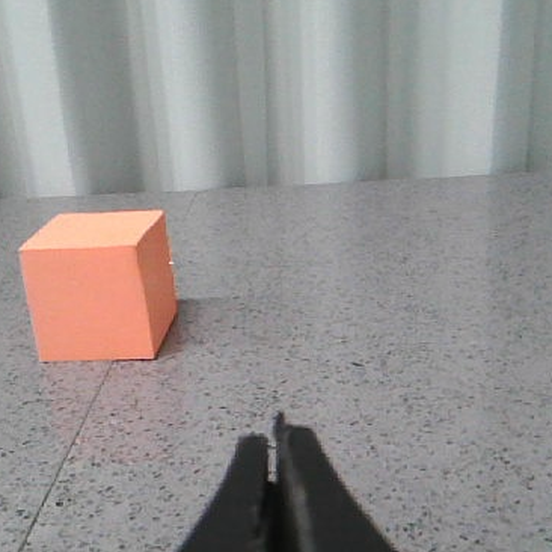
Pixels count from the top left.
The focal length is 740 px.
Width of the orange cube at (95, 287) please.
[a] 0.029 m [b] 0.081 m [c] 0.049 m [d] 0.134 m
b
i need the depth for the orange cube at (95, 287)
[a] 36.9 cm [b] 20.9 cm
a
